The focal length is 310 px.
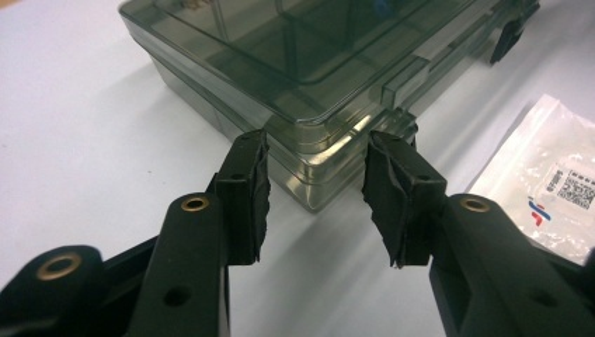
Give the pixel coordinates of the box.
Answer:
[295,63]

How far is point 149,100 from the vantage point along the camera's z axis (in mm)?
178

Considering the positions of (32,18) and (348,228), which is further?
(32,18)

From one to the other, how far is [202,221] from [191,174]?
0.287ft

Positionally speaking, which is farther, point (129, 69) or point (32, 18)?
point (32, 18)

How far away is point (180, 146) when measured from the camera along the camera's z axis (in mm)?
159

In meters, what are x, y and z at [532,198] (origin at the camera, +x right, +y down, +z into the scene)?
(0.104, 0.013, 0.133)

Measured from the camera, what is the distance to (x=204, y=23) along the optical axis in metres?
0.179

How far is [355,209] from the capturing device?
0.441 feet

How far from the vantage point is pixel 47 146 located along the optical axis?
16.2 cm

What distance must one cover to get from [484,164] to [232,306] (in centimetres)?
12.9

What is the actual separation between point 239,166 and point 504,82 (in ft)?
0.558

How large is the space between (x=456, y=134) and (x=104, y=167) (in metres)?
0.180

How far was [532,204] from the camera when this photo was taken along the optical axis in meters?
0.132

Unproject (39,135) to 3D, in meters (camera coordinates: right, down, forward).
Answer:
(-0.142, -0.018, 0.167)

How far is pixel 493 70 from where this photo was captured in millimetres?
179

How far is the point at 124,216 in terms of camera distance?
0.138 m

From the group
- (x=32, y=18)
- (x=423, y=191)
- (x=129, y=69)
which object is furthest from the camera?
(x=32, y=18)
